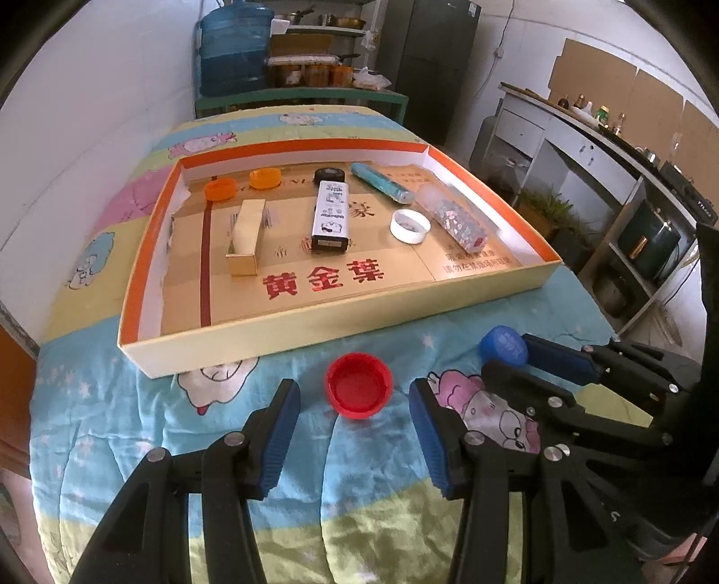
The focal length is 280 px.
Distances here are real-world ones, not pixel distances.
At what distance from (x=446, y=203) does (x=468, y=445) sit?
20.4cm

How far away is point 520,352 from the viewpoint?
0.135m

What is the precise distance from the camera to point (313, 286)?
0.540 feet

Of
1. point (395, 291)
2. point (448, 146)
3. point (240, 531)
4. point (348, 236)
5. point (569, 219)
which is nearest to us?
point (240, 531)

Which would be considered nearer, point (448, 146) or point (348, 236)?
point (348, 236)

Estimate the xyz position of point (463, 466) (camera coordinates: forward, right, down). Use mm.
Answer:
(66, 31, 44)

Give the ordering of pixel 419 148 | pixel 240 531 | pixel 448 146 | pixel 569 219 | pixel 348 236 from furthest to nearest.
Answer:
pixel 448 146
pixel 569 219
pixel 419 148
pixel 348 236
pixel 240 531

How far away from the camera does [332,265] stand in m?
0.177

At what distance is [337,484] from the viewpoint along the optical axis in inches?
4.00

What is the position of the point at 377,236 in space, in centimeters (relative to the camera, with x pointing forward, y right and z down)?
(20.1, 1.6, -5.7)

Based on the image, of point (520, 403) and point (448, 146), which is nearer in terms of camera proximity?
point (520, 403)

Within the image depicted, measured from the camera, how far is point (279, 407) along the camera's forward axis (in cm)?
9.4

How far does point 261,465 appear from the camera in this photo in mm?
67

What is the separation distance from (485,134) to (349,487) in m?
1.886

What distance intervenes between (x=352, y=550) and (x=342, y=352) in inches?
3.82

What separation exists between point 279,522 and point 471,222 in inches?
9.34

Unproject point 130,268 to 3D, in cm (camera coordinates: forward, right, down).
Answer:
(15.5, -17.1, -3.4)

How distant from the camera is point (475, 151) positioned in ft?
4.991

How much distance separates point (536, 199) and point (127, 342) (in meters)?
1.481

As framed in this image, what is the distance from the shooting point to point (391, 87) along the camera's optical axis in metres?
1.479

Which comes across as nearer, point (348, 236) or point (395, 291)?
point (395, 291)

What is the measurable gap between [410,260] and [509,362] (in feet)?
0.324

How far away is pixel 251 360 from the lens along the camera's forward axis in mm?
130
